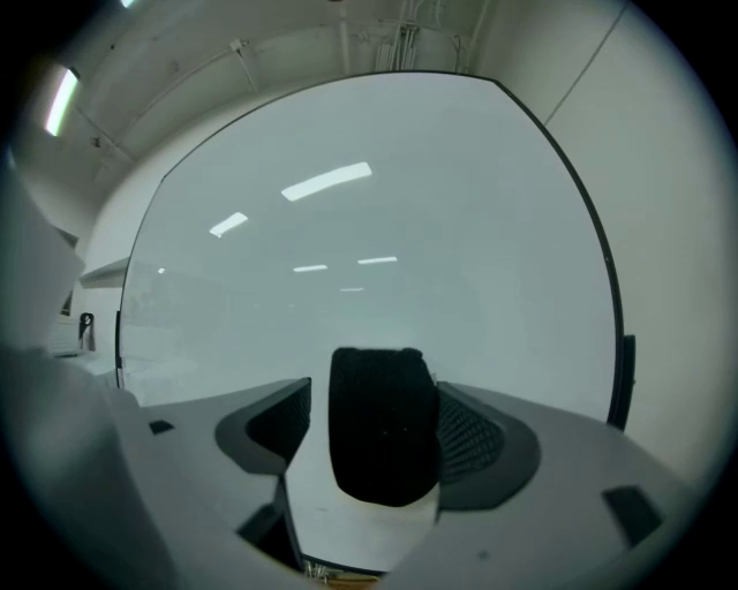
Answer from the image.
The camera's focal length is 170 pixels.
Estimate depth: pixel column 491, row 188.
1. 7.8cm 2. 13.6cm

2.

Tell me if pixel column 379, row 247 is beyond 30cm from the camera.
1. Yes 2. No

2.

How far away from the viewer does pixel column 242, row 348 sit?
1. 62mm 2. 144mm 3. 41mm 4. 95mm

2.

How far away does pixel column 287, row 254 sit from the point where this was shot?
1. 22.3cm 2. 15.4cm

2.

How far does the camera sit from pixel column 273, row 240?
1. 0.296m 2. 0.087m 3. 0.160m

3.

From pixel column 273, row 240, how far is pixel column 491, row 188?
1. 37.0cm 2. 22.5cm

2.

